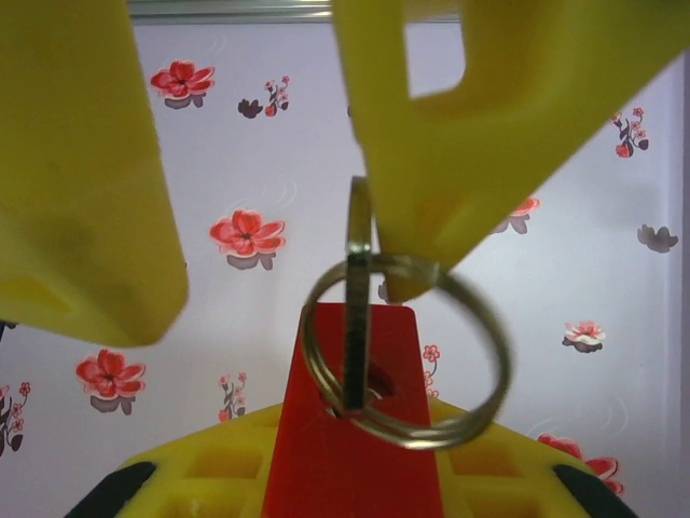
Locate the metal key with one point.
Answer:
[358,281]

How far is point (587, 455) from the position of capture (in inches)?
18.49

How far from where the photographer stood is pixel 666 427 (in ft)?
1.501

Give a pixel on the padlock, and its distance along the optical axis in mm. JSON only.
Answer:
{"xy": [356, 442], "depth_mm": 69}

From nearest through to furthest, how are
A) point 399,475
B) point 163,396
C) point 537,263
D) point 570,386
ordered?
point 399,475
point 570,386
point 537,263
point 163,396

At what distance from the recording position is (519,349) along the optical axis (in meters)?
0.508

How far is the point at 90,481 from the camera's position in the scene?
0.584 metres

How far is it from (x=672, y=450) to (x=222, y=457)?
1.850ft

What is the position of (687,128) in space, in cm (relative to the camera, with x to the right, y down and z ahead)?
(41.6, -15.8, 51.0)

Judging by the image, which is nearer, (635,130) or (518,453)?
(518,453)

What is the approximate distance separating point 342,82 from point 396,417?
25.13 inches

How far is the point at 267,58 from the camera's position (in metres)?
0.671

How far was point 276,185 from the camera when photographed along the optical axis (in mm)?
623

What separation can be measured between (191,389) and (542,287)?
48.2 centimetres

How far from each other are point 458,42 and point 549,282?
36.3 cm

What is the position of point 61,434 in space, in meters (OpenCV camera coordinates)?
(-0.411, 0.255, 0.608)

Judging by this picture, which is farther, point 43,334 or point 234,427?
point 43,334

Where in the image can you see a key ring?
(431, 357)

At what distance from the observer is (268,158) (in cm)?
63.5

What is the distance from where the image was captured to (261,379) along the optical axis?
1.859 feet
